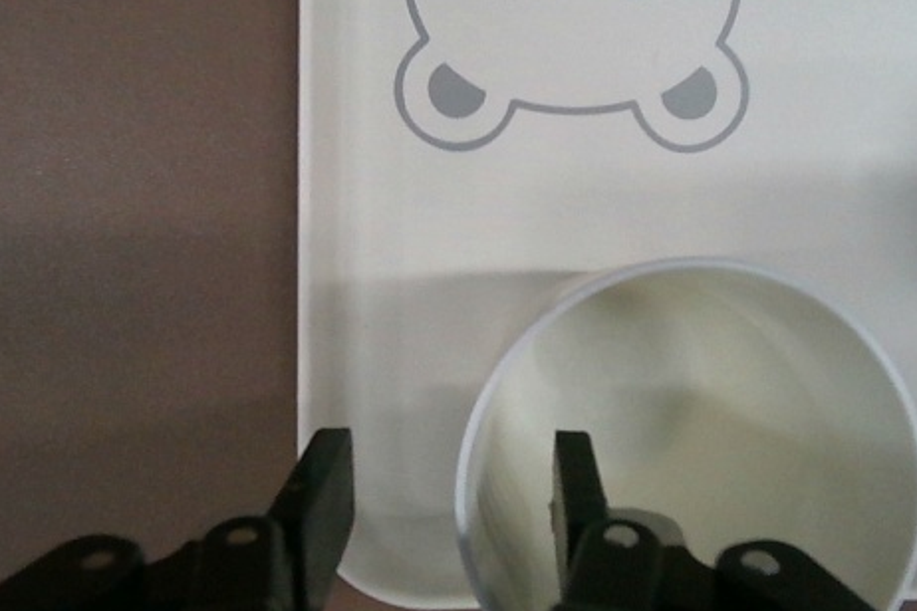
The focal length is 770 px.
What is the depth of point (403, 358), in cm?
20.2
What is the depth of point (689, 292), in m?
0.193
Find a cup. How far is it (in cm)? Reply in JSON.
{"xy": [741, 409], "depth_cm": 18.6}
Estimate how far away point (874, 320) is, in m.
0.209
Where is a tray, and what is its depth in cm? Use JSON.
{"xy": [777, 6], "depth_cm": 20.6}
